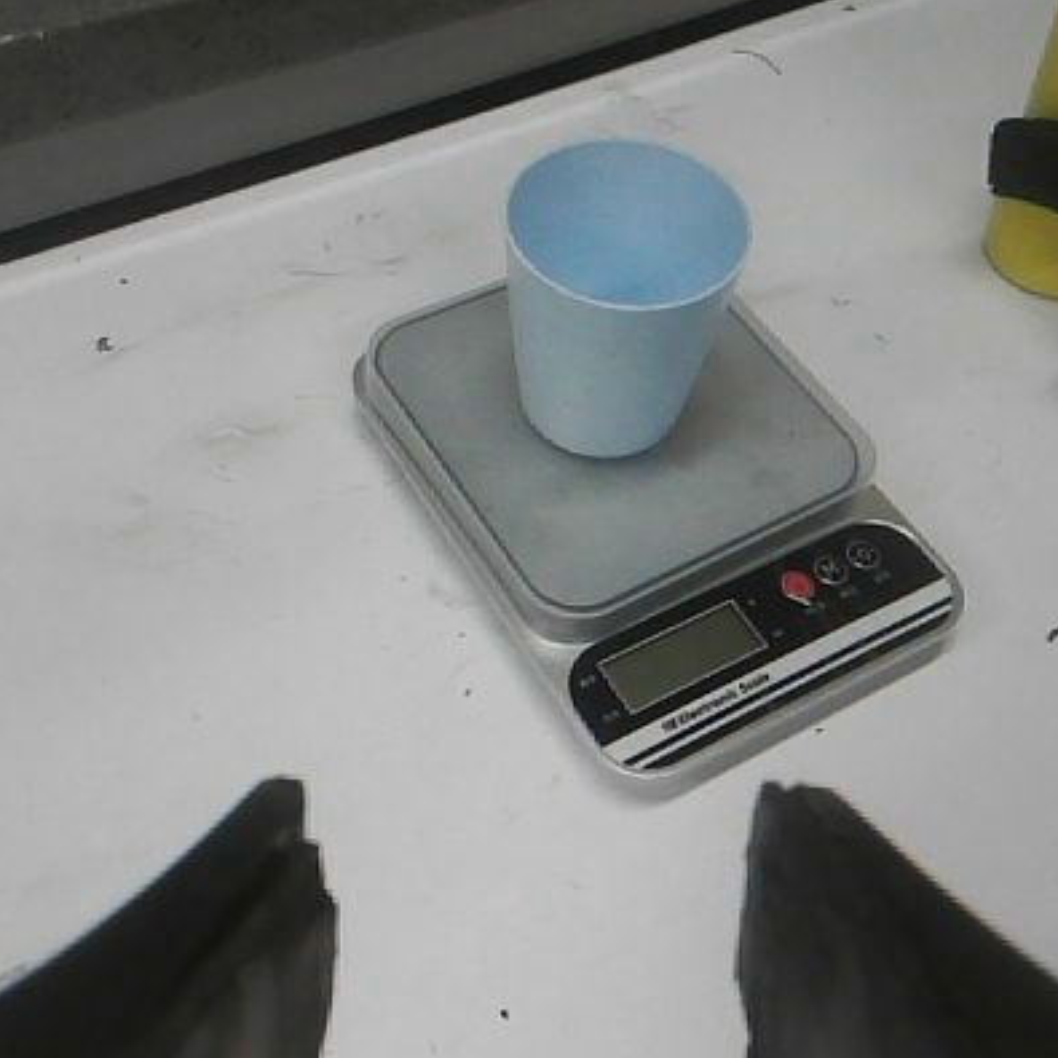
If the robot was trying to centre the scale at (708, 590), did its aim overshoot to the left?

yes

In a 1x2 grid whose cells are indexed by increasing x, which cell contains the scale at (708, 590), column 1 or column 0?

column 1

